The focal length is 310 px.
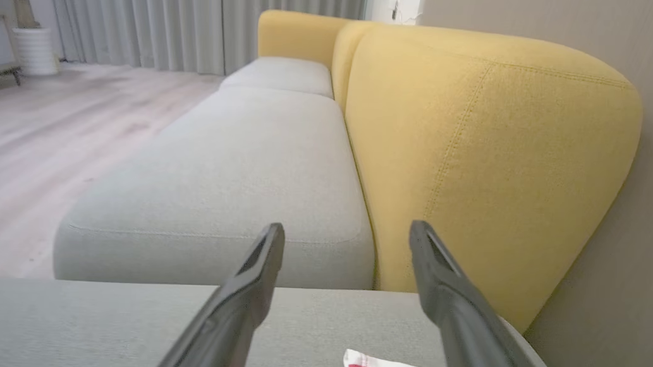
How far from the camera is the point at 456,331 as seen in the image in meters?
0.07

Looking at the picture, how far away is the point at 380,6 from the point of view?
2.50 meters

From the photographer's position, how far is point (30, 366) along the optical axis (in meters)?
0.27

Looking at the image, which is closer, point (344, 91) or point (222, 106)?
point (222, 106)

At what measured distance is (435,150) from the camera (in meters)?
0.43

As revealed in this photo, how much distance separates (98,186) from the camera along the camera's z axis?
606mm

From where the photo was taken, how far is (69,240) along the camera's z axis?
0.52 metres

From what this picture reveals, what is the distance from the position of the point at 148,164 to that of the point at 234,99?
59.5 cm

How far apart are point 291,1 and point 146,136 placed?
225.6cm

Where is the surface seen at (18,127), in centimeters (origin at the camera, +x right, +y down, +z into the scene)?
(-165.2, -29.9, 171.1)

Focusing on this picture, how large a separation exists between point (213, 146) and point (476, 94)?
1.996 ft

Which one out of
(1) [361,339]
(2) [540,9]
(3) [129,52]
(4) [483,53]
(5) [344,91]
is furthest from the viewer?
(3) [129,52]

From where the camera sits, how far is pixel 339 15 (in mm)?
3341

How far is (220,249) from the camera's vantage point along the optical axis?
52.7cm

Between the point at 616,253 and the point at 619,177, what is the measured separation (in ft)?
0.40

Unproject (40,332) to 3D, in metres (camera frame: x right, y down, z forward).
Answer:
(-0.283, 0.147, 0.300)

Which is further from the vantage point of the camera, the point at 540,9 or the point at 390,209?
the point at 540,9

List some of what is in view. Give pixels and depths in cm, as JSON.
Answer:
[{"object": "mustard-yellow rounded backrest", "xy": [481, 144], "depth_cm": 39.6}]
